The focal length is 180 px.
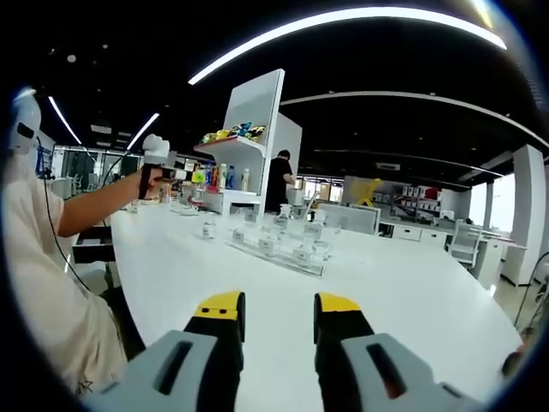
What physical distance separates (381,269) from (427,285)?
16.4cm

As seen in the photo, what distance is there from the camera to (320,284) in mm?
374

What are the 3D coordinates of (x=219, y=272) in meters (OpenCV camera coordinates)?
(-0.138, 0.147, 0.367)

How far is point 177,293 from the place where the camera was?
0.823 feet

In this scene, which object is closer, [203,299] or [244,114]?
[203,299]

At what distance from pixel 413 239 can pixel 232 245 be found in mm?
2280

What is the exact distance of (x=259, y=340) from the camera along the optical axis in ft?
0.618

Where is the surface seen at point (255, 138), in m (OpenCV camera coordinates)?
(-0.206, -0.533, 1.344)

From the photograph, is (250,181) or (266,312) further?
(250,181)

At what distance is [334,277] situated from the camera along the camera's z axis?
41.2cm

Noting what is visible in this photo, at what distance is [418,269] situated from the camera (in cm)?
45.6

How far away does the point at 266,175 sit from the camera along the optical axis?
54.97 inches

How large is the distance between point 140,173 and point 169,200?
1.068 metres

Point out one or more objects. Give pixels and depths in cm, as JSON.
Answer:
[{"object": "rack", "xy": [274, 249], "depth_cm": 48.4}]

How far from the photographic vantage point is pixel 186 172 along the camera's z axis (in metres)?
0.412

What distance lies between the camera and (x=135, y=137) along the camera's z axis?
431.5 centimetres

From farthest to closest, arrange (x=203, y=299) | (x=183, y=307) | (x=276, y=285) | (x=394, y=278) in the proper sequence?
(x=394, y=278) → (x=276, y=285) → (x=203, y=299) → (x=183, y=307)

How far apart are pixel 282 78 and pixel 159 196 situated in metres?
1.477
